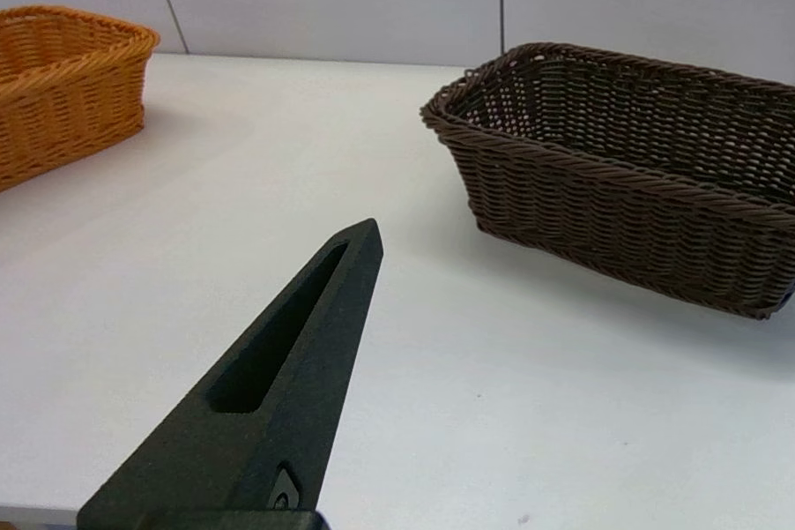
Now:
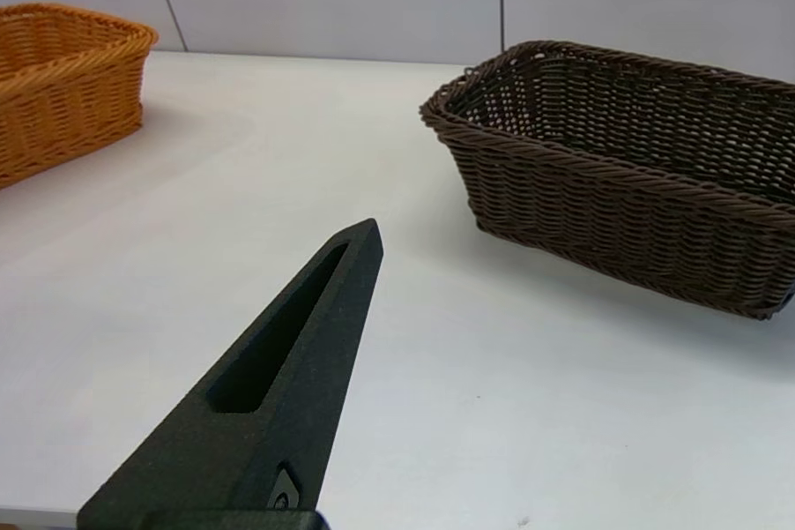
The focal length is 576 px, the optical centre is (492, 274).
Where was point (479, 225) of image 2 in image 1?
[479, 225]
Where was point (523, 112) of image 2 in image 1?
[522, 113]
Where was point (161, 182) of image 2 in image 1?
[163, 184]
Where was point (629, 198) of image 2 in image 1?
[629, 199]
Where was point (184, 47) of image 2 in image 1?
[185, 49]
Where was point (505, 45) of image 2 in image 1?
[505, 47]
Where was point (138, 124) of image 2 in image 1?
[140, 126]
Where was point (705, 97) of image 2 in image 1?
[704, 99]
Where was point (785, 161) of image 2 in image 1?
[783, 162]
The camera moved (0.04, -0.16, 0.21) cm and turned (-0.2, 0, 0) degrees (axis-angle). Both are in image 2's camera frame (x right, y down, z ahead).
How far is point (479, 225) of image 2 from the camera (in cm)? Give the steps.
Same point in image 1: (479, 225)
Lens distortion: small
Corrected for the turn = (479, 225) rotated by (0.2, 0, 0) degrees = (479, 223)
Parallax in y = 223 − 225 = -2 px, too small to triangulate
Depth ≈ 46.8 cm
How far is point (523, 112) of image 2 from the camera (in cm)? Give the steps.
Same point in image 1: (522, 113)
Lens distortion: small
Corrected for the turn = (522, 113) rotated by (0.2, 0, 0) degrees = (522, 111)
Parallax in x = 522 − 523 = -1 px, too small to triangulate
Depth ≈ 53.1 cm
